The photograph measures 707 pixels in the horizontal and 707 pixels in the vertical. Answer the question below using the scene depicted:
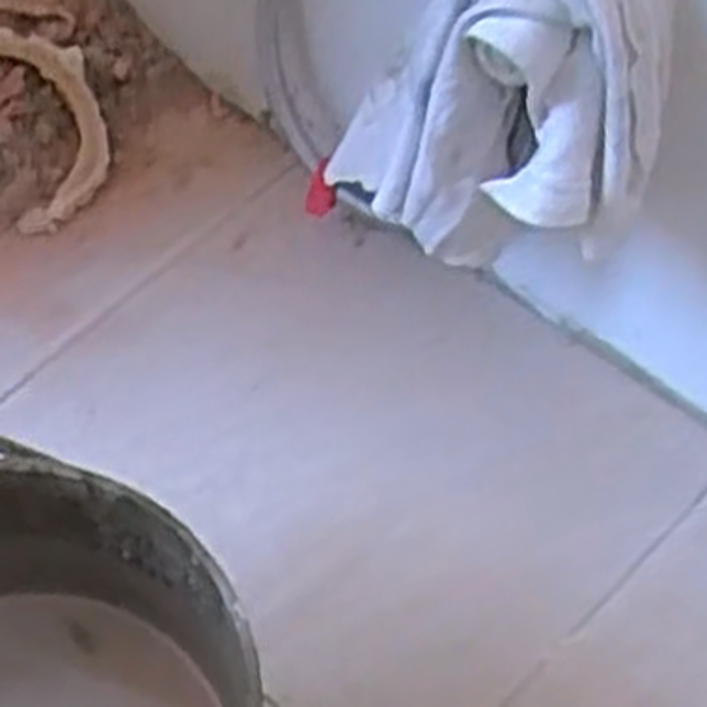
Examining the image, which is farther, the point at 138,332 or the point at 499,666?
the point at 138,332

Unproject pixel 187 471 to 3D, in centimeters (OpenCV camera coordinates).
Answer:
(-8.7, 6.2, 69.5)

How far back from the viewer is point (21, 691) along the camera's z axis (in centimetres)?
51.5

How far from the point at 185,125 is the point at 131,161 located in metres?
0.043

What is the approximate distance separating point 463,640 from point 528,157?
23.1cm

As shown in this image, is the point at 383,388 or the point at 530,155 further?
the point at 383,388

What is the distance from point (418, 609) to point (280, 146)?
0.311 metres

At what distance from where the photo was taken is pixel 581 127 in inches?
22.58

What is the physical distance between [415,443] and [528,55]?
0.779ft

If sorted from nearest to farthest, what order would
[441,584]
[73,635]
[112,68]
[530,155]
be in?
1. [73,635]
2. [530,155]
3. [441,584]
4. [112,68]

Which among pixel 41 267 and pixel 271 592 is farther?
pixel 41 267

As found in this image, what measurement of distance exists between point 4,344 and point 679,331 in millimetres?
361

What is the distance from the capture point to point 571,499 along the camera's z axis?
27.64 inches

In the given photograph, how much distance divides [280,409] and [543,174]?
212mm

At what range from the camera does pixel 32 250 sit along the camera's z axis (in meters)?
0.765

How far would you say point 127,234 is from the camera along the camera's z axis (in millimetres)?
780

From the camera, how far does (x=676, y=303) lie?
0.704m

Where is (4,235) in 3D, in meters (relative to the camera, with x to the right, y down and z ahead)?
(-0.203, -0.069, 0.768)

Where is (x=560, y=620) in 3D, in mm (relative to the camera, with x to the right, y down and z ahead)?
(101, 131, 660)

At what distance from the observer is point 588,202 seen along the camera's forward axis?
59.5 cm

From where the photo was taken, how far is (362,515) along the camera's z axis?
2.261 ft

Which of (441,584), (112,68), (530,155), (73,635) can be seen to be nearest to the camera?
(73,635)

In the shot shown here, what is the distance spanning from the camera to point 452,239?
2.141 ft
